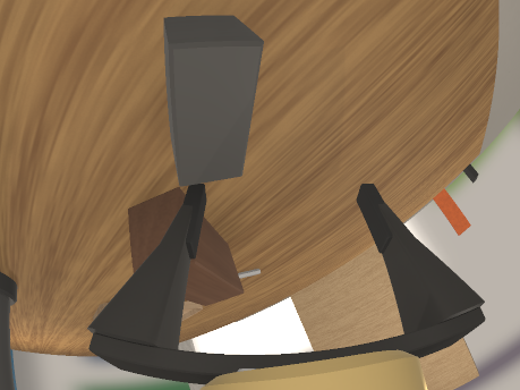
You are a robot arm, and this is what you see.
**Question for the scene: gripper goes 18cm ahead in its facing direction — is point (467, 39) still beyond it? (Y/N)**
N.

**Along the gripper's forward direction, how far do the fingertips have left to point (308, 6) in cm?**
2.0cm.

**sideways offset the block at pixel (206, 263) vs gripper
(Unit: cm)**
Left 4.0cm.

